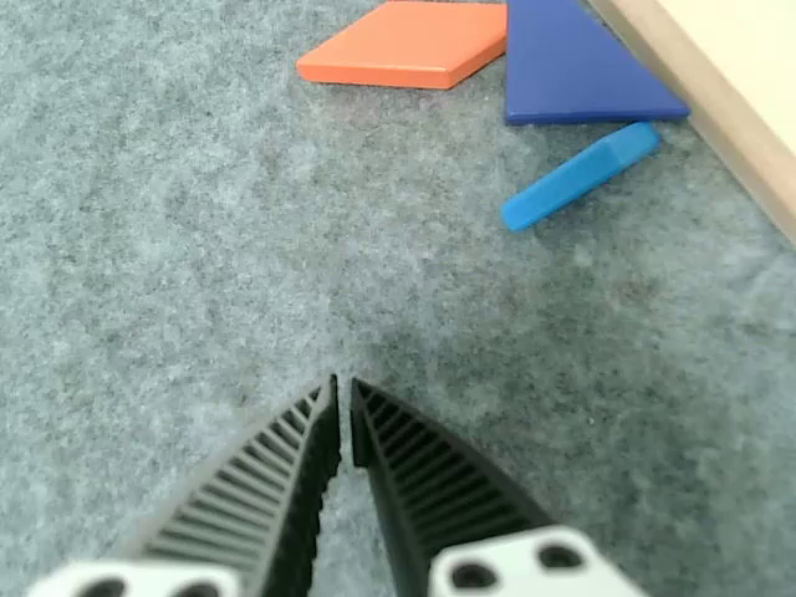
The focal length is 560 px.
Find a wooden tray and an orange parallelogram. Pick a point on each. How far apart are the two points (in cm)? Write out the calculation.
Wooden tray: at (734, 75), depth: about 13.1 cm
Orange parallelogram: at (404, 46), depth: about 15.0 cm
Gap in the image plane: about 7.7 cm
Depth gap = 15.0 - 13.1 = 1.9 cm
Straight-line distance = sqrt(gap in the image plane^2 + depth gap^2) = sqrt(7.7^2 + 1.9^2) = 7.9 cm
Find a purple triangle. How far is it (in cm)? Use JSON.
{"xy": [572, 69], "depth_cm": 13.9}
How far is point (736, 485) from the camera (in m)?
0.12
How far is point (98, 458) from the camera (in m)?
0.14
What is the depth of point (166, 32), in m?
0.17
